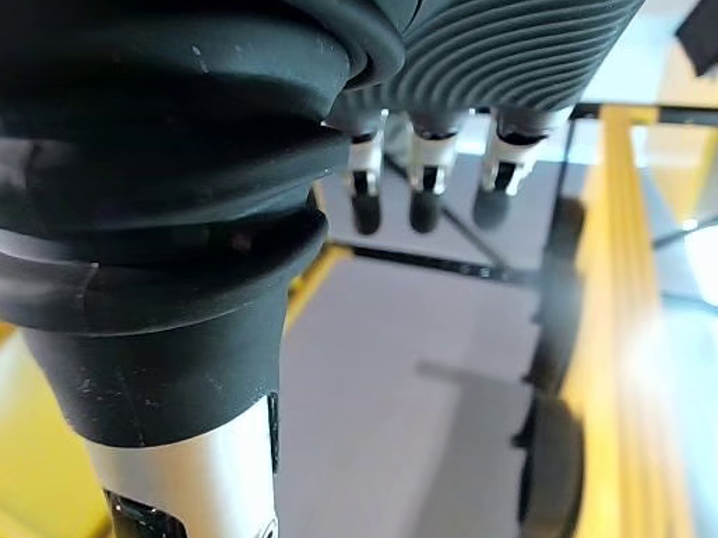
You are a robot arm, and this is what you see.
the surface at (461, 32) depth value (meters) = 0.083
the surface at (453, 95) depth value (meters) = 0.102
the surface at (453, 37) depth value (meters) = 0.084
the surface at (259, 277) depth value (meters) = 0.065
